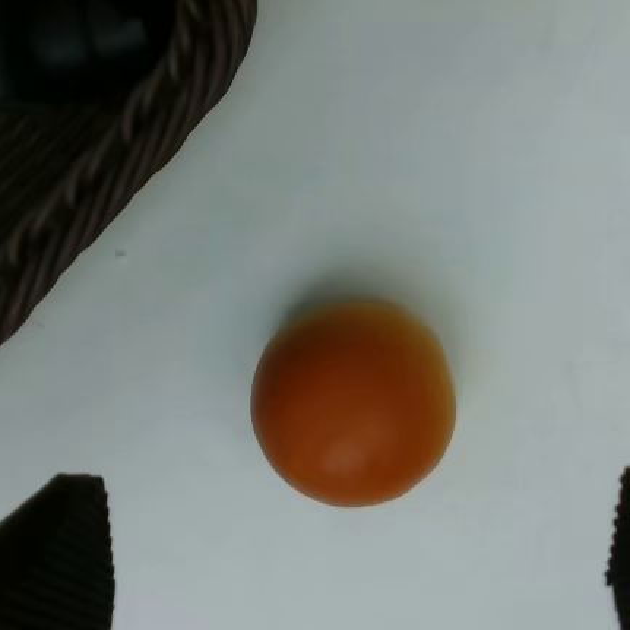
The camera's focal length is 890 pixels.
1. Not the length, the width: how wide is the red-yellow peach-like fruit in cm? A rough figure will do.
6
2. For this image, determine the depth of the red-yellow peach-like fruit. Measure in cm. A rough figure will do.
27
